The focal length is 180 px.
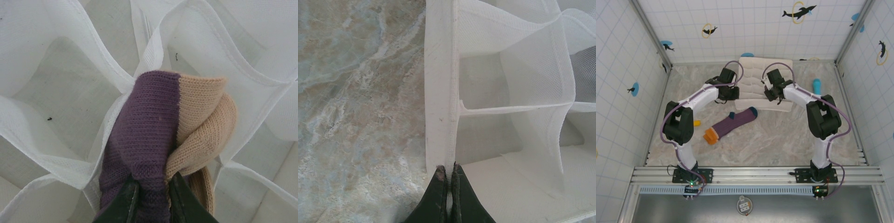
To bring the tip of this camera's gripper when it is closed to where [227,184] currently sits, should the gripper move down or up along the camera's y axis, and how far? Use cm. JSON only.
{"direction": "down", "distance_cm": 3.7}

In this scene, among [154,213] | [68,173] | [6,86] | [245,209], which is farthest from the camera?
[245,209]

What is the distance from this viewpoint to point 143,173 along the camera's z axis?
0.075 metres

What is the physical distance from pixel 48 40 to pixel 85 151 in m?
0.101

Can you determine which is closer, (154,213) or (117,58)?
(154,213)

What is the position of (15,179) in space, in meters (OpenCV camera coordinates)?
(-0.106, 0.053, 0.142)

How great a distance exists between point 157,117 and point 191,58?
0.113 metres

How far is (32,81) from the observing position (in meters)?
0.152

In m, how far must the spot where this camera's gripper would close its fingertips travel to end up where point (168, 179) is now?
0.018

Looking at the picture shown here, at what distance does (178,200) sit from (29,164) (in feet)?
0.442

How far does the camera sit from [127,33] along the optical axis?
0.169m

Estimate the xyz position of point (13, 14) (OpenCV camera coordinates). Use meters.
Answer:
(-0.104, -0.073, 0.136)

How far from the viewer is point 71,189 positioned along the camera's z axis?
15.1 cm

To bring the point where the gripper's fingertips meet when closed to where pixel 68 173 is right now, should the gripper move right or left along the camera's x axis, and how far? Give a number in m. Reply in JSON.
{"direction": "left", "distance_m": 0.048}

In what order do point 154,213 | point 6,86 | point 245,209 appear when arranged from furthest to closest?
1. point 245,209
2. point 6,86
3. point 154,213

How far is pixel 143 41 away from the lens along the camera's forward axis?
0.169 meters

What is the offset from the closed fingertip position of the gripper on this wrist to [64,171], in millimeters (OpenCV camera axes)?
(-50, -1, 6)

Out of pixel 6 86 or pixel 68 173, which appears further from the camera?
pixel 6 86

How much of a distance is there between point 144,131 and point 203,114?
28mm

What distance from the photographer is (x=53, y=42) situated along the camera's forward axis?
15.8 centimetres

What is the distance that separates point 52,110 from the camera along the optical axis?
150 mm

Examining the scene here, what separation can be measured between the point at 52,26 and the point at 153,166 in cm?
14.8

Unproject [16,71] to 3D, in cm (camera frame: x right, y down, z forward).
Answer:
(-11.1, -3.3, 14.8)

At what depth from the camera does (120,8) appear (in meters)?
0.170

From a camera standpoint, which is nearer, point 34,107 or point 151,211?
point 151,211

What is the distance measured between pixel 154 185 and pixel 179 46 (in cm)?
13.5

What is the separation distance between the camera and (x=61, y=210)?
0.152 meters
